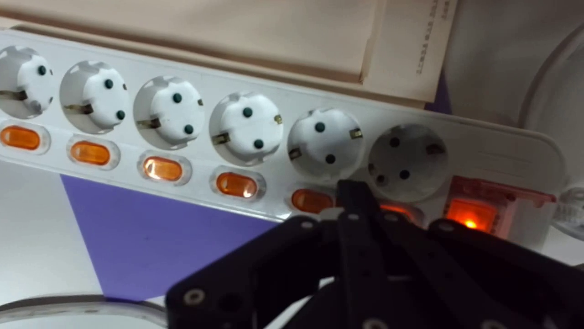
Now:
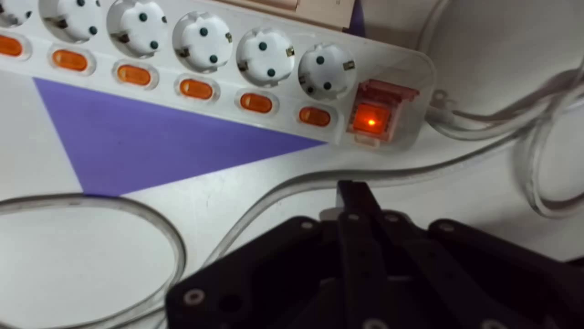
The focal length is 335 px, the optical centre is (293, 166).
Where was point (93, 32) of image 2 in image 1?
[120, 117]
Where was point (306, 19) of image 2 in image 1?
[377, 94]
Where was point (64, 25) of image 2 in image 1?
[89, 111]
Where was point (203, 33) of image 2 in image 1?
[247, 113]
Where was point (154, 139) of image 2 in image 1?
[186, 235]
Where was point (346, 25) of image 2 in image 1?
[431, 100]
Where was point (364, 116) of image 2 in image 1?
[459, 217]
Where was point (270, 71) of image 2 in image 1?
[329, 157]
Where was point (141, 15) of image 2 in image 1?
[175, 96]
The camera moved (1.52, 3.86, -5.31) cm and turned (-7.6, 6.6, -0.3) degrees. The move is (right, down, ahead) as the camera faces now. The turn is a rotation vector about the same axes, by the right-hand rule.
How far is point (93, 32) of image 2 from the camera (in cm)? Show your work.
Match in image 1: (120, 117)
Lens distortion: small
With the camera's turn undone = (120, 117) rotated by (7.6, -6.6, 0.3) degrees = (62, 64)
Shift in y = 64 - 32 = 32 px
Pixels from centre = 64 - 166 = -102 px
Depth = (focal length * move down - pixels from centre * move ahead) / shift = (335 * 3.86 - (-102) * (-5.31)) / 32 = (1293.1 - 541.62) / 32 = 751.48 / 32 = 23.5 cm
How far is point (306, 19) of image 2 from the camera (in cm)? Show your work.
Match in image 1: (377, 94)
Lens distortion: small
With the camera's turn undone = (377, 94) rotated by (7.6, -6.6, 0.3) degrees = (340, 48)
Shift in x = 340 - 306 = 34 px
Pixels from centre = 340 - 293 = 47 px
Depth = (focal length * move right - pixels from centre * move ahead) / shift = (335 * 1.52 - 47 * (-5.31)) / 34 = (509.2 - (-249.57)) / 34 = 758.77 / 34 = 22.3 cm
